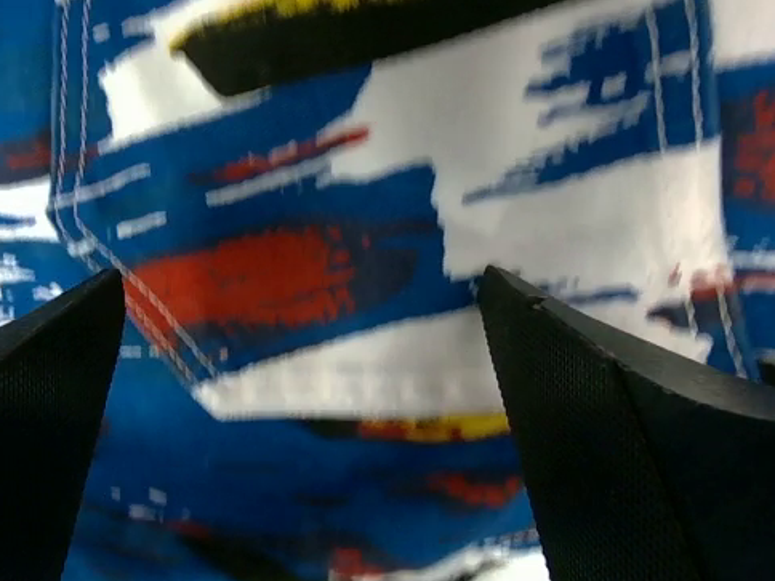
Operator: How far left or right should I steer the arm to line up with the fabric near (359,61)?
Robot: 14mm right
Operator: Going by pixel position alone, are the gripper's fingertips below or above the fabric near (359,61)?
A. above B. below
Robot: B.
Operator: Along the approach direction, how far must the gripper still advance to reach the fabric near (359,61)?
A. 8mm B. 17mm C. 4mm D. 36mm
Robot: D.
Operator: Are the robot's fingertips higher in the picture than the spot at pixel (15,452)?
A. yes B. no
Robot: A.
